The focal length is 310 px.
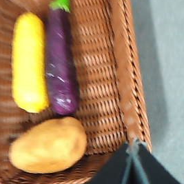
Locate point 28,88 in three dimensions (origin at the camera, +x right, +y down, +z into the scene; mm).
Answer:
(-75, -4, 388)

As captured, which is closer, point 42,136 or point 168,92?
point 42,136

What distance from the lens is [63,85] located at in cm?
38.0

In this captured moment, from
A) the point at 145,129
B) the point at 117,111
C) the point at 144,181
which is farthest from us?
the point at 117,111

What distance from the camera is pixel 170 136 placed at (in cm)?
39.4

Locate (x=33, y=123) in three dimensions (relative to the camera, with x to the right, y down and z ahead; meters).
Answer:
(-0.077, 0.041, 0.432)

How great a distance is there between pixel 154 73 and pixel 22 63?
0.551ft

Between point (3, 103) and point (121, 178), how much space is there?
1.072 feet

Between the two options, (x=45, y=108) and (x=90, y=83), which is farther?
(x=90, y=83)

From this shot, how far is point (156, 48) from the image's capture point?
413 millimetres

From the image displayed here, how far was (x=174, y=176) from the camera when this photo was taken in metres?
0.387

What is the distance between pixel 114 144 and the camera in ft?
1.328

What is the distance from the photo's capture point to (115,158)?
0.109 m

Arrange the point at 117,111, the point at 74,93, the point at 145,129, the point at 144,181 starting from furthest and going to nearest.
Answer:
the point at 117,111
the point at 74,93
the point at 145,129
the point at 144,181

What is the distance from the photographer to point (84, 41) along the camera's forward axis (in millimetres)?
430

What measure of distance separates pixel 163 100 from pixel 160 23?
106 millimetres

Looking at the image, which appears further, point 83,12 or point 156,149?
point 83,12

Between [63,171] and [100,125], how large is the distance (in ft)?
0.246

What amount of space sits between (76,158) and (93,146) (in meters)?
0.050

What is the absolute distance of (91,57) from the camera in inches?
16.78

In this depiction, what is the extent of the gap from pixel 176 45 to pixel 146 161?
327 mm

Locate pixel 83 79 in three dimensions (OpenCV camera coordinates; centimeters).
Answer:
(-1.2, -1.7, 42.6)

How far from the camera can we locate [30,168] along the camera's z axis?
1.198 ft
